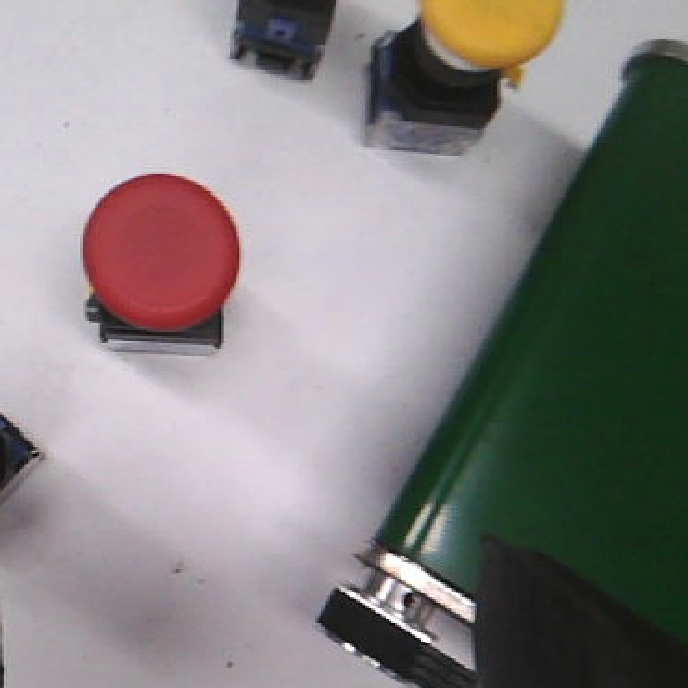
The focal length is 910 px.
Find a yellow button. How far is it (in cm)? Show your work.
Pixel: (484, 32)
Endpoints: (433, 34), (555, 34)
Size in pixels = 555 - 433 = 122 px
Physical size ≈ 3.1 cm
Distance from the camera = focal length × physical size / size in pixels = 910 × 3.1 / 122 = 23.1 cm
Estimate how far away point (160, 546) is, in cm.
28.9
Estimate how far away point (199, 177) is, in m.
0.301
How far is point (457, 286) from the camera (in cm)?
30.3
